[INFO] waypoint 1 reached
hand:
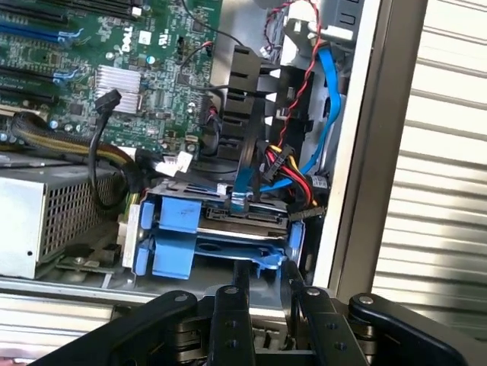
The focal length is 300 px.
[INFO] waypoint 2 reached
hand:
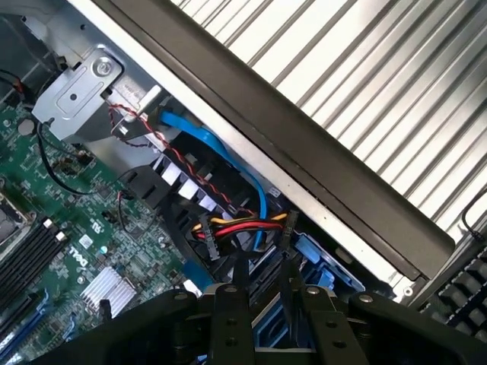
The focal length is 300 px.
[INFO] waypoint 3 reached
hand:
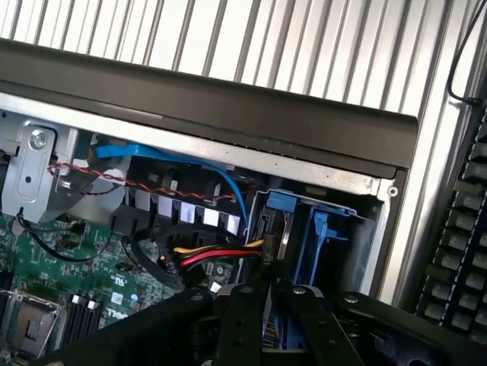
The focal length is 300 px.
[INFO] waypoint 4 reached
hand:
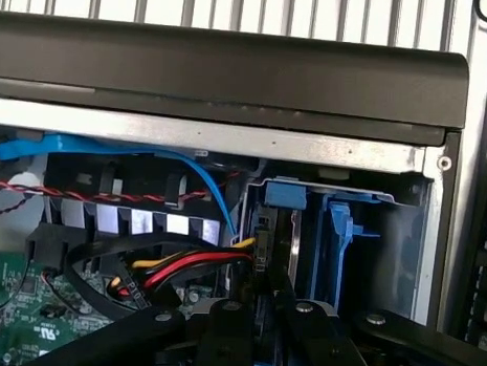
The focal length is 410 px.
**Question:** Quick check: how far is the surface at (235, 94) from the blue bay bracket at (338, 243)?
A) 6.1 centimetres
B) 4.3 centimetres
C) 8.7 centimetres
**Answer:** C) 8.7 centimetres

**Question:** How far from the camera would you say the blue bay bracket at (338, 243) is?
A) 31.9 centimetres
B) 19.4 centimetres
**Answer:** B) 19.4 centimetres

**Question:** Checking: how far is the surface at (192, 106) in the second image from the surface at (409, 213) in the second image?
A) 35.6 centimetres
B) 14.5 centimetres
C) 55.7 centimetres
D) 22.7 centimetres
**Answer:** B) 14.5 centimetres

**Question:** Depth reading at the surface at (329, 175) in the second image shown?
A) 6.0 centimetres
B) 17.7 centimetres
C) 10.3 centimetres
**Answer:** B) 17.7 centimetres

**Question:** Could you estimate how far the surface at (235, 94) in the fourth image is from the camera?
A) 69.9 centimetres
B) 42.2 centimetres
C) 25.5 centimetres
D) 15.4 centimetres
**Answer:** D) 15.4 centimetres

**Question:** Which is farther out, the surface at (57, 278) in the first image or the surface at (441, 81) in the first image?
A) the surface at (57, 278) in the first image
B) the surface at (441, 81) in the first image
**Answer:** B) the surface at (441, 81) in the first image

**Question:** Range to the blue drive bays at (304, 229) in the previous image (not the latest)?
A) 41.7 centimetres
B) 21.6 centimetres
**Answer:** B) 21.6 centimetres

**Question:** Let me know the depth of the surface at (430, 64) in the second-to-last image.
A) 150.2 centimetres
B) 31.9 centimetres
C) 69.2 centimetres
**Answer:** B) 31.9 centimetres

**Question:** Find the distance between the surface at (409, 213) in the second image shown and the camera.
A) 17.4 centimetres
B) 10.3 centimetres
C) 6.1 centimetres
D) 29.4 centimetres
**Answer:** A) 17.4 centimetres

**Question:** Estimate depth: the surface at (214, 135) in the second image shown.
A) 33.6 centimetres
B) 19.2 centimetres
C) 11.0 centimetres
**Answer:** B) 19.2 centimetres

